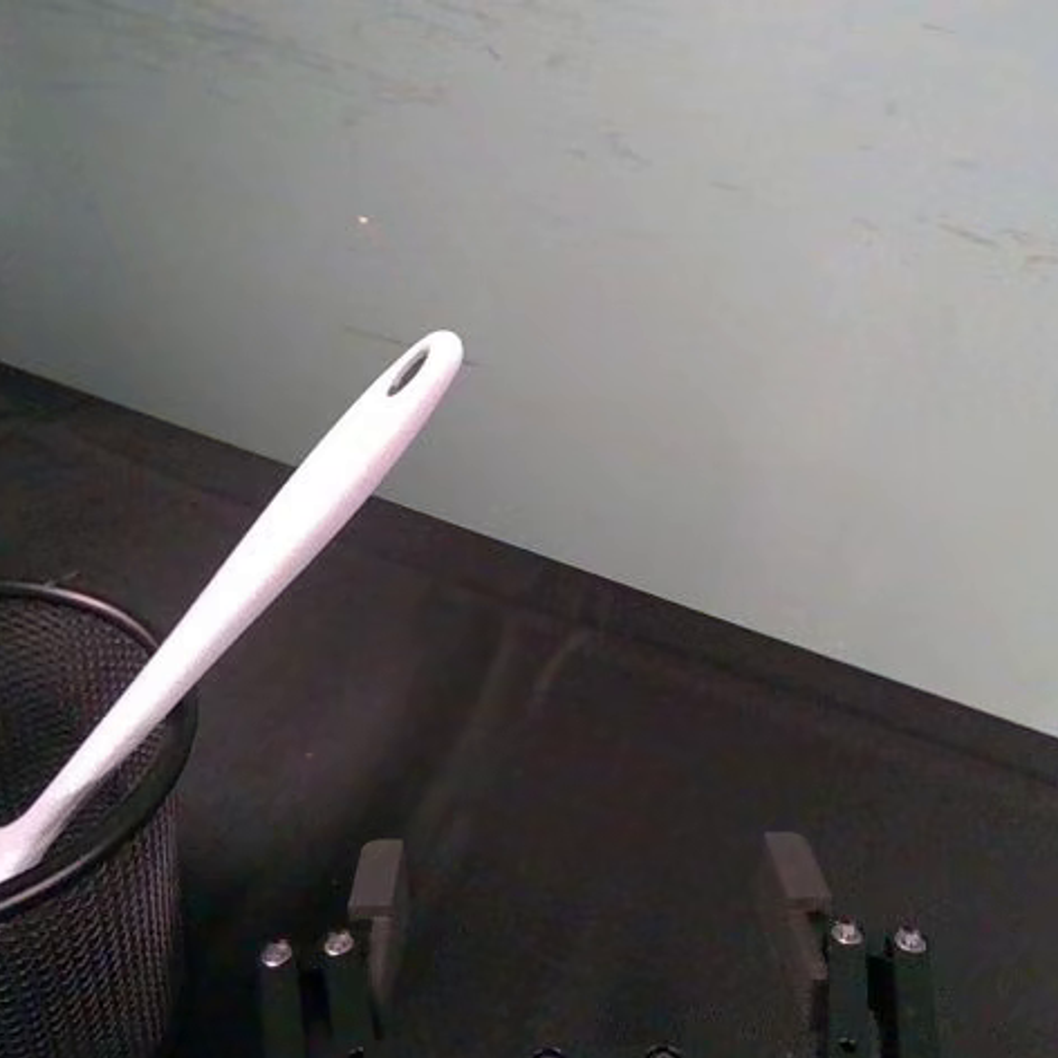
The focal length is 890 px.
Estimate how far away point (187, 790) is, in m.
0.28
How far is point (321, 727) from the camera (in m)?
0.31
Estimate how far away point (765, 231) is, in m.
0.60
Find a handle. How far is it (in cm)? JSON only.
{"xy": [368, 438], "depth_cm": 15.9}
